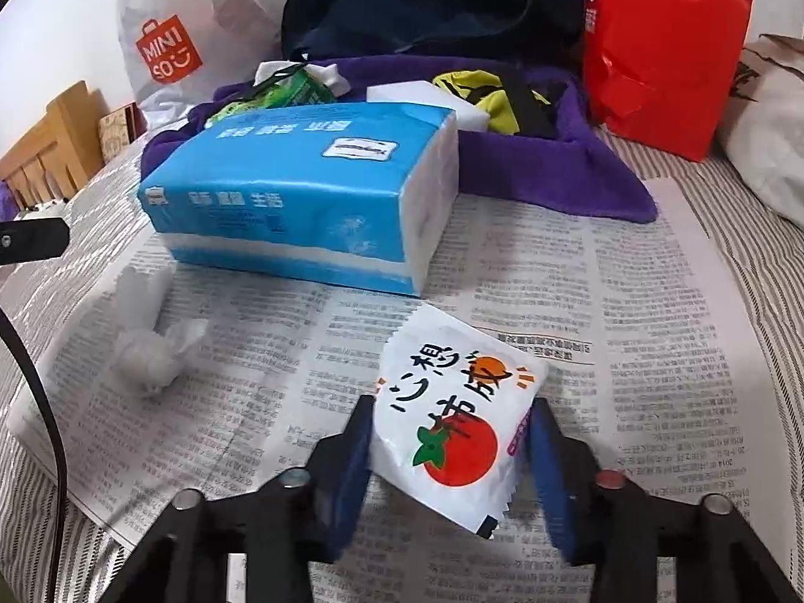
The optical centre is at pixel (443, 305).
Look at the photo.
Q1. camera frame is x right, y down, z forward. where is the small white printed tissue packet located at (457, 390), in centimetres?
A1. (0.1, 2.4, 11.1)

